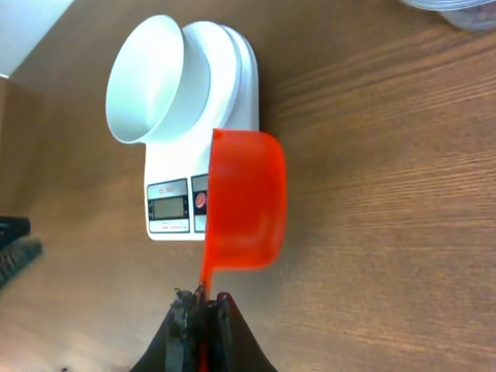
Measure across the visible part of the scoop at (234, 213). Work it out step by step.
Physical span ≈ 2.7 cm
Edge pixels: (207, 211), (286, 217)
Span in the image = √((286 - 207)² + (217 - 211)²) = 79 px
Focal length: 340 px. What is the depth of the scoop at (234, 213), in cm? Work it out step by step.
Distance = focal length × physical span / span in the image = 340 × 2.7 / 79 = 11.6 cm
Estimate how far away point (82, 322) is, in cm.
49.1
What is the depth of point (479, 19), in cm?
18.9
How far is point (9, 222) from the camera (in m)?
0.285
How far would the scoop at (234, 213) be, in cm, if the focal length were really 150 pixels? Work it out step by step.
Distance = focal length × physical span / span in the image = 150 × 2.7 / 79 = 5.1 cm
